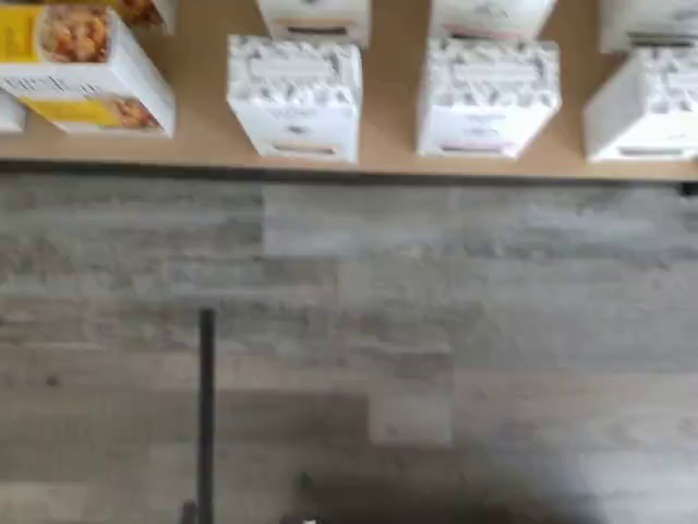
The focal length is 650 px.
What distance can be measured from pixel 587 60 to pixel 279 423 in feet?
1.94

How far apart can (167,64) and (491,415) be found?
59.2 centimetres

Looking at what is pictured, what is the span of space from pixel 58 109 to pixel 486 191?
0.52 m

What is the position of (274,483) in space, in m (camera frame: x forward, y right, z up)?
(0.830, -0.106, -0.262)

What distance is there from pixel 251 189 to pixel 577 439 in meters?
0.53

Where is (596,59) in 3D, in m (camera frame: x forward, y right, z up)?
(0.815, 0.292, 0.264)

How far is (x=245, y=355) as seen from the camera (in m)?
0.85

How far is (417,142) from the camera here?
0.79 m

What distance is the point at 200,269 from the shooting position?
0.86 meters

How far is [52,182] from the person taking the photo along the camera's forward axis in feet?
2.87

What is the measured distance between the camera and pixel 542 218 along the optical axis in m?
0.86

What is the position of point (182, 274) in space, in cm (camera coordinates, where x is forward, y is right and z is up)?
(85.9, -22.9, -0.1)

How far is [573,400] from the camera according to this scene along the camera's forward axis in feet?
2.74

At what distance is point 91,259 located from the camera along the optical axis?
86.2 cm

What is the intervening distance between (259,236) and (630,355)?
501 millimetres

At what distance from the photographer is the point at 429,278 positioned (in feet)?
2.80

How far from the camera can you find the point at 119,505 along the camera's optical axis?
829 millimetres

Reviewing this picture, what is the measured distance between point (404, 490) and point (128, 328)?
408mm
